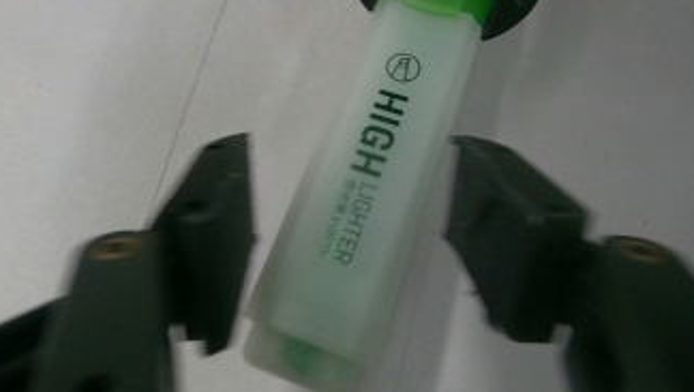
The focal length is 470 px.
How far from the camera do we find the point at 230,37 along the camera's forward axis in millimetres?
168

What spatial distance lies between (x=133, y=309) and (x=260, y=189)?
0.093 m

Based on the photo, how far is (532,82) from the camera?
0.497 feet

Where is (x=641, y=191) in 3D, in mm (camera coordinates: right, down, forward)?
(86, -1, 140)

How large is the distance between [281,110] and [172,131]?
4.0 centimetres

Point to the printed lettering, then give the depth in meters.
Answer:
(371, 174), 0.094 meters

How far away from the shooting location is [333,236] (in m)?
0.090

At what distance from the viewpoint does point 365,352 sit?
3.41 inches

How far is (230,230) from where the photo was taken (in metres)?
0.083

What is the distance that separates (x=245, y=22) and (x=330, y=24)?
3.1 cm

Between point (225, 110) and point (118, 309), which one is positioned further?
point (225, 110)

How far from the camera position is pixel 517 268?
81 mm

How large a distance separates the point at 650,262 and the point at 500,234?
2.3 cm

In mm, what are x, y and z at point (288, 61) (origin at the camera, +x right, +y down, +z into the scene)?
(-21, -47, 163)

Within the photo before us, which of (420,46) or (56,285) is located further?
(56,285)

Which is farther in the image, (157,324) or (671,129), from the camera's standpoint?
(671,129)

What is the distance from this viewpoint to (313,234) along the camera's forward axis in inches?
3.56

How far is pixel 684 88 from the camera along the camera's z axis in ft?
0.479
